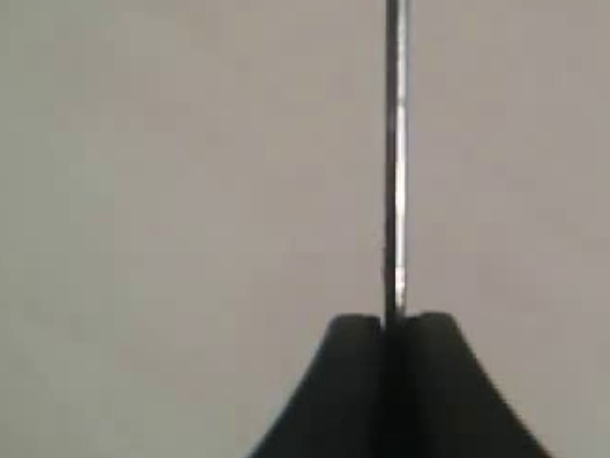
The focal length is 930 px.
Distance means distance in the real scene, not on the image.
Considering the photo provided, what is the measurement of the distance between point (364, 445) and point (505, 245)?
0.888 ft

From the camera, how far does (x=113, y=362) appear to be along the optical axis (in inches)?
13.65

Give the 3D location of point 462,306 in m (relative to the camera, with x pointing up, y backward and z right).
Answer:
(-0.029, -0.350, 0.059)

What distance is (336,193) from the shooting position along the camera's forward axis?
13.66 inches

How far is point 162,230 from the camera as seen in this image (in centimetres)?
34.6

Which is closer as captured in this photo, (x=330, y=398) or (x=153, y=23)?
(x=330, y=398)

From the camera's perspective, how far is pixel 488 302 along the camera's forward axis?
0.350 m

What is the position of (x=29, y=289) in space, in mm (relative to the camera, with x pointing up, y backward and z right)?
(-20, -345, -97)

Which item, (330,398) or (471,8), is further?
(471,8)

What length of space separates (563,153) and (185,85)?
146mm

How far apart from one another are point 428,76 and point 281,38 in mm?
57

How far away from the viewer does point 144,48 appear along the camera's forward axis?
0.344 m

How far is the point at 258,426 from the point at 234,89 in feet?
0.404

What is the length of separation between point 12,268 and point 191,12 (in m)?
0.112

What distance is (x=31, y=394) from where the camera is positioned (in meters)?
0.347

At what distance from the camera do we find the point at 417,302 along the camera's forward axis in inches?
13.76

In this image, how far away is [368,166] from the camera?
34.7 centimetres

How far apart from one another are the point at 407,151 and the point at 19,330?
6.00 inches

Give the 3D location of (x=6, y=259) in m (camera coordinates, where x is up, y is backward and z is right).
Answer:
(-0.010, -0.345, -0.105)

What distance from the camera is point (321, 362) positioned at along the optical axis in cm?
10.4
